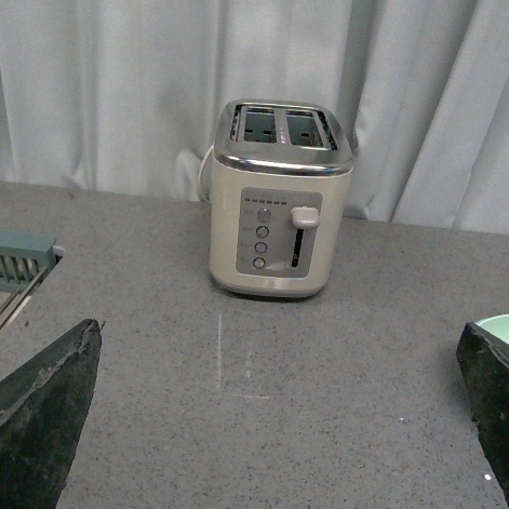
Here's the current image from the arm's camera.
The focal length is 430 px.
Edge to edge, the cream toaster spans 142mm.
